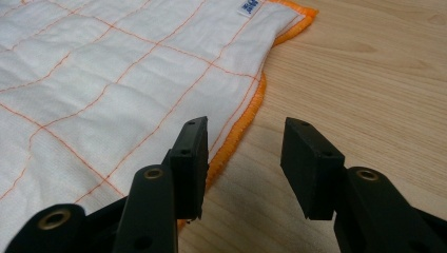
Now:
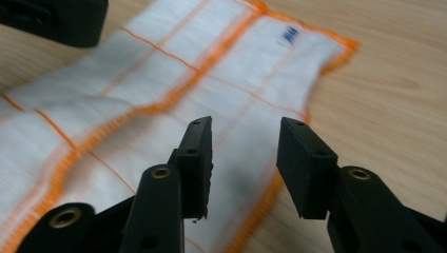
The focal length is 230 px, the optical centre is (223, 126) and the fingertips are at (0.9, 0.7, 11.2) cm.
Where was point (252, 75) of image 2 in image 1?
[209, 44]
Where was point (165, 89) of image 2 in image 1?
[117, 61]
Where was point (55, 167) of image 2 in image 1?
out of view
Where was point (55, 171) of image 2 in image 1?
out of view
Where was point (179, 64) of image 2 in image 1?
[135, 38]
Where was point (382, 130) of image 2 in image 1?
[338, 91]
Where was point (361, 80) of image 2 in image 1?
[317, 46]
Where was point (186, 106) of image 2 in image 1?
[139, 76]
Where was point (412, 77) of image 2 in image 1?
[369, 42]
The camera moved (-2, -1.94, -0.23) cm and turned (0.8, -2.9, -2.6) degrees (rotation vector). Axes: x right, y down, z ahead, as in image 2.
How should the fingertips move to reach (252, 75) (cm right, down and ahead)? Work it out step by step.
Match in image 1: (209, 44)
Lens distortion: small
Corrected for the turn = (209, 44) rotated by (-0.8, 2.9, 2.6) degrees = (224, 47)
Shift in x = 224 - 252 = -28 px
Pixels from centre = 224 - 223 = 1 px
Depth = (focal length × move right - pixels from centre × move ahead) / shift = (230 × (-2) - 1 × (-0.23)) / (-28) = (-460 - (-0.23)) / (-28) = -459.77 / (-28) = 16.4 cm
Right of the camera = (x - centre x) × depth / focal length = (252 - 223) × 16.4 / 230 = 2.1 cm
Down from the camera = (y - centre y) × depth / focal length = (75 - 126) × 16.4 / 230 = -3.6 cm
Offset = (right, down, depth) - fingertips = (2.1, -3.6, 16.4) - (0.9, 0.7, 11.2) = (1.2, -4.3, 5.2) cm
Between the fingers? no
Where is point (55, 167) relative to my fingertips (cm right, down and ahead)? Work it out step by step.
Match in image 1: out of view, so can't triangulate
Depth ≈ 13.0 cm
Right of the camera = (x - centre x) × depth / focal length = (55 - 223) × 13.0 / 230 = -9.5 cm
Down from the camera = (y - centre y) × depth / focal length = (167 - 126) × 13.0 / 230 = 2.3 cm
Offset = (right, down, depth) - fingertips = (-9.5, 2.3, 13.0) - (0.9, 0.7, 11.2) = (-10.4, 1.6, 1.8) cm
Between the fingers? no
